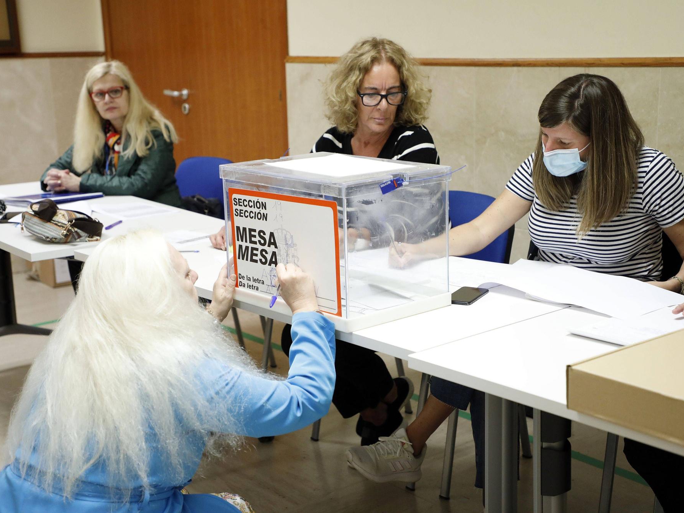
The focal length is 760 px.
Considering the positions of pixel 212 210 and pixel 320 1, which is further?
pixel 320 1

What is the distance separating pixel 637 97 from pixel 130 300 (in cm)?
232

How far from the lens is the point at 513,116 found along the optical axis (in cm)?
330

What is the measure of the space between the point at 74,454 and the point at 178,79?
4.22 meters

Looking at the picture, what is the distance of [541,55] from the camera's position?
3.17 metres

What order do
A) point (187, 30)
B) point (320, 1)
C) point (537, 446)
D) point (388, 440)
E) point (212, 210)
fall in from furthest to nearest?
point (187, 30)
point (320, 1)
point (212, 210)
point (388, 440)
point (537, 446)

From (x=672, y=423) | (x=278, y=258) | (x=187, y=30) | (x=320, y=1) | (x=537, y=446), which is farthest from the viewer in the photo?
(x=187, y=30)

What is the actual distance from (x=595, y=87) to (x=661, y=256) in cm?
54

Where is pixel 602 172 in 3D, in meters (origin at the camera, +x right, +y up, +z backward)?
(0.70, 0.22, -2.02)

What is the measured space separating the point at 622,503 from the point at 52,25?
15.5 feet

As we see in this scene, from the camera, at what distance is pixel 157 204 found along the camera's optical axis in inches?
123

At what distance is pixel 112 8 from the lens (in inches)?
214

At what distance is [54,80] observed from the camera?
5192 millimetres

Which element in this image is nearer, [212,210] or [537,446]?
[537,446]

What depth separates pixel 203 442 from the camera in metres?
1.36

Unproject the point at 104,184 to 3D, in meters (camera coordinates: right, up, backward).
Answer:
(-1.04, 0.31, -3.32)

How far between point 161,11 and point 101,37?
698 mm

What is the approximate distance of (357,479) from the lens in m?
2.45

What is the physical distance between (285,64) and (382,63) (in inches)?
69.6

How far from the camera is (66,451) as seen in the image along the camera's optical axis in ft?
4.01

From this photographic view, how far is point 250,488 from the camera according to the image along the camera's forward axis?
2402mm

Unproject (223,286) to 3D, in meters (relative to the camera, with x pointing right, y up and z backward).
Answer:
(-0.29, -0.07, -1.82)

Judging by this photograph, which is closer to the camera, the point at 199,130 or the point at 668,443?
the point at 668,443
